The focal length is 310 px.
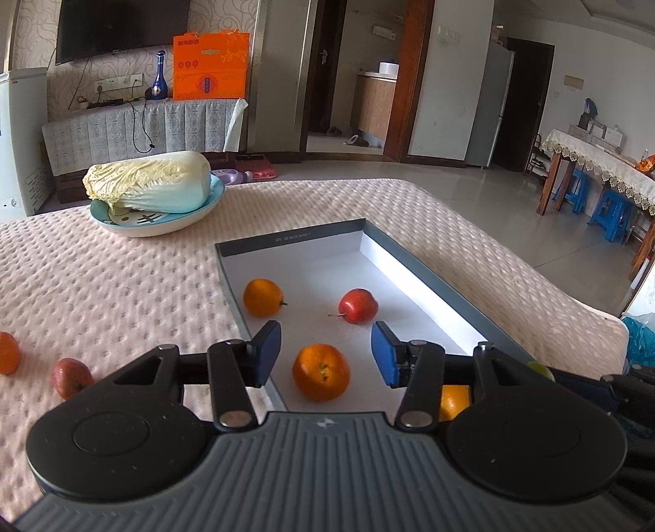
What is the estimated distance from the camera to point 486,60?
2.319m

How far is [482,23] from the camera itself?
203.5 cm

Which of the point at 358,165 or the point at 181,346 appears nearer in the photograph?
the point at 181,346

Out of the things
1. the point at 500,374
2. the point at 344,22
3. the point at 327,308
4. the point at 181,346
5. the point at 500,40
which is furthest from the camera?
the point at 344,22

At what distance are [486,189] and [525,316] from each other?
265.1cm

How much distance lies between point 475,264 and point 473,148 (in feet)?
10.435

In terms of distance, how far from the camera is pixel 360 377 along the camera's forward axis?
21.6cm

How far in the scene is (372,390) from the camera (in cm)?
20.7

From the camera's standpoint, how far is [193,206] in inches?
14.74

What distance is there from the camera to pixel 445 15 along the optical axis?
1.907 metres

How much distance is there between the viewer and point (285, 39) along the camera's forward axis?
1.671 meters

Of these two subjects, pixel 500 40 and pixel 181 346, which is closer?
pixel 181 346

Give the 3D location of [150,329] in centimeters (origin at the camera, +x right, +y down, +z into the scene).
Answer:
(-15.2, 6.2, 22.7)

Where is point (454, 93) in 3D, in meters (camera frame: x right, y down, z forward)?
(1.211, -1.553, 2.429)

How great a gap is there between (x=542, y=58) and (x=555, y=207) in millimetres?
2386

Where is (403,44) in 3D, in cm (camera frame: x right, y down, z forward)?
(67.3, -188.3, 218.0)

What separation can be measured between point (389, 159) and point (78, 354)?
283.2 centimetres

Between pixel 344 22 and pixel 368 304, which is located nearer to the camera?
pixel 368 304

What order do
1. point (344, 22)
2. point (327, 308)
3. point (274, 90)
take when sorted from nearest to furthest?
point (327, 308)
point (274, 90)
point (344, 22)

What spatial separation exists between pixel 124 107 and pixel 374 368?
1731 millimetres

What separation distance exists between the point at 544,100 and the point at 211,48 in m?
4.220

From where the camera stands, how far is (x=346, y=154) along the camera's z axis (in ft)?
8.478

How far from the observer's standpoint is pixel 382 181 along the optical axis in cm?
61.2
